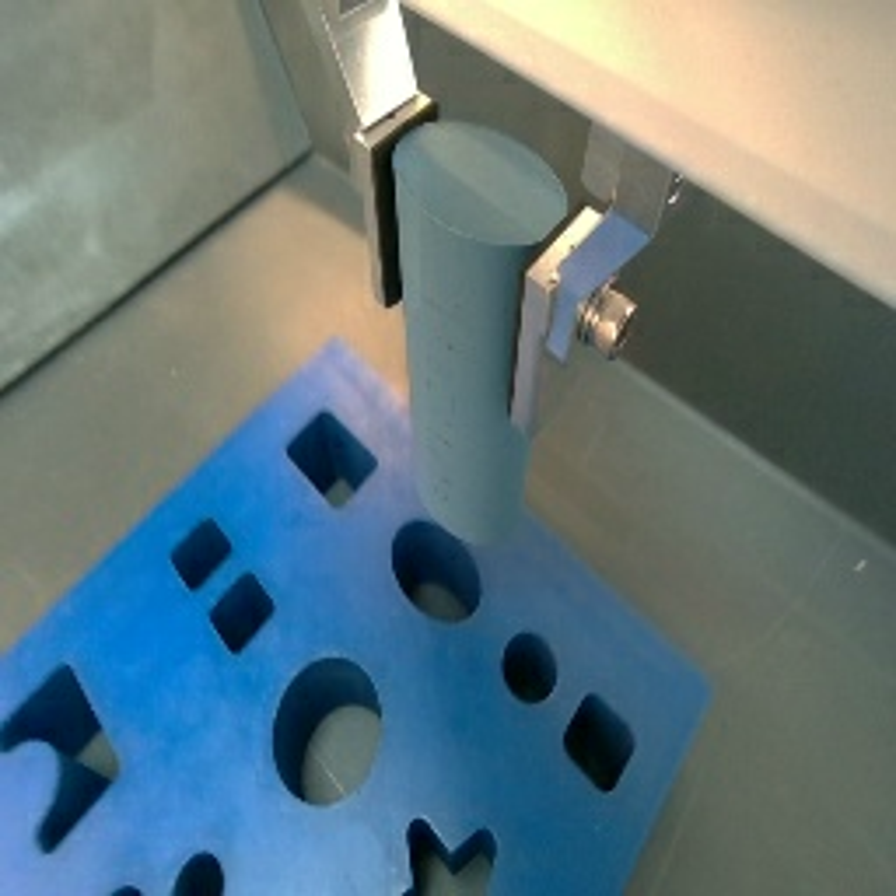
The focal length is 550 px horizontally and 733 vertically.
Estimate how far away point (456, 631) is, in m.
0.23
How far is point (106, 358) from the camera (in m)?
0.38
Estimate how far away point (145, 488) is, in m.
0.33
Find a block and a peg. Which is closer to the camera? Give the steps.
Block: pixel (211, 754), depth ≈ 21.3 cm
Peg: pixel (456, 334), depth ≈ 13.3 cm
Compare the depths: 13.3 < 21.3
Answer: peg
